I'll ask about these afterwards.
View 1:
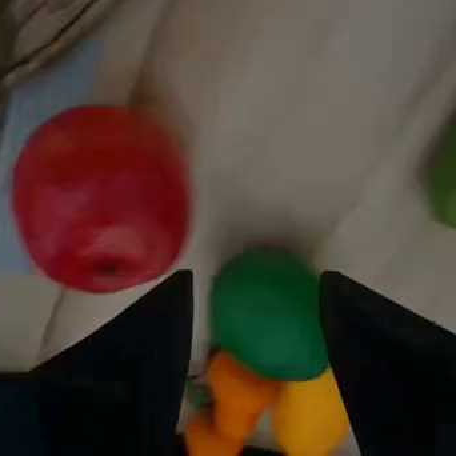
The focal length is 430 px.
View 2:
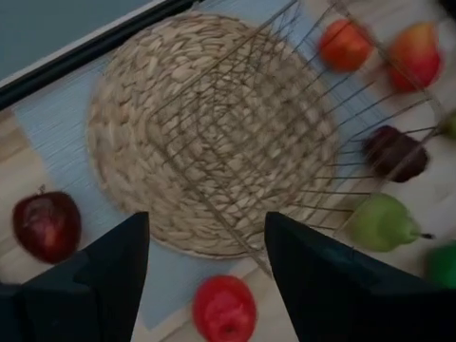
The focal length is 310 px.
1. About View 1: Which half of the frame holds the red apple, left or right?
left
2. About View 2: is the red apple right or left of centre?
left
